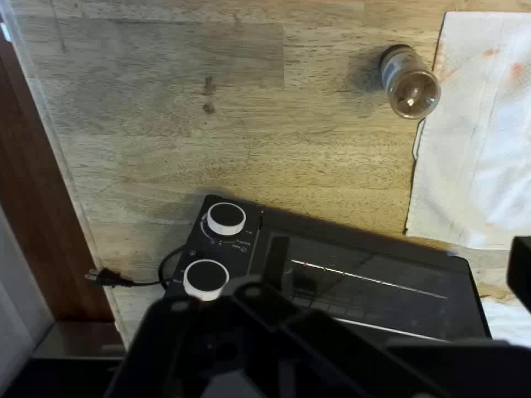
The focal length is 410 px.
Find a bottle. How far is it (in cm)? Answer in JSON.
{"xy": [409, 82], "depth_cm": 35.3}
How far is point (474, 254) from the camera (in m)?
0.580
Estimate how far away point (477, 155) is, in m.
0.495
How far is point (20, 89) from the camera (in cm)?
132.8
